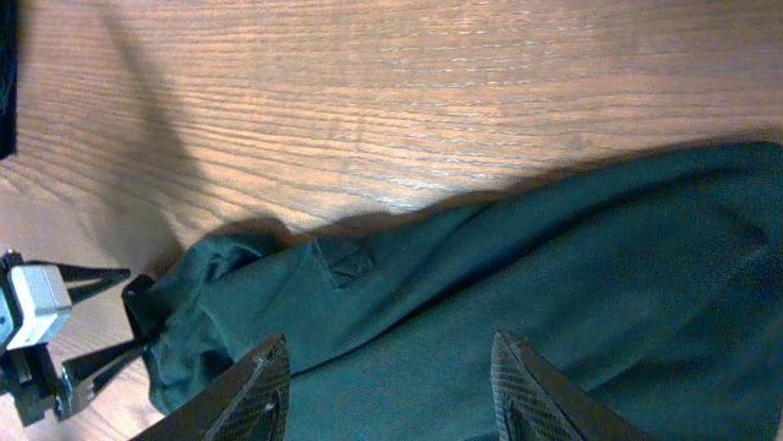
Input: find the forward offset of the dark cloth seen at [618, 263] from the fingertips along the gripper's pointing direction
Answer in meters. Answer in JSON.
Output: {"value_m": 0.103}
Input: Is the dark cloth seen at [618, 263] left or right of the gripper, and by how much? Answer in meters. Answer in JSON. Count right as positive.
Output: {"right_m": 0.117}
